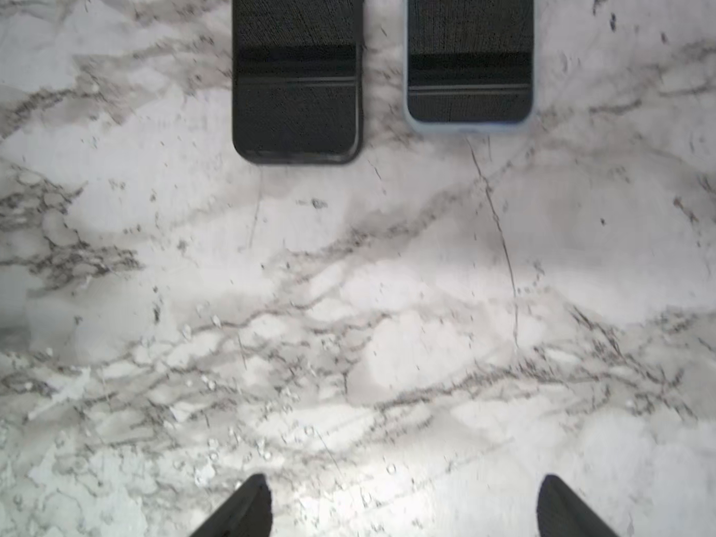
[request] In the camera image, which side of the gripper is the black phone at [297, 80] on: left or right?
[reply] left
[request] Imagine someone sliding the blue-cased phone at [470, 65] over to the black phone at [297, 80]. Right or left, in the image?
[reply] left
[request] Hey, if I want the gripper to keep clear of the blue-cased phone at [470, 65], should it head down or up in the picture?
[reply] down
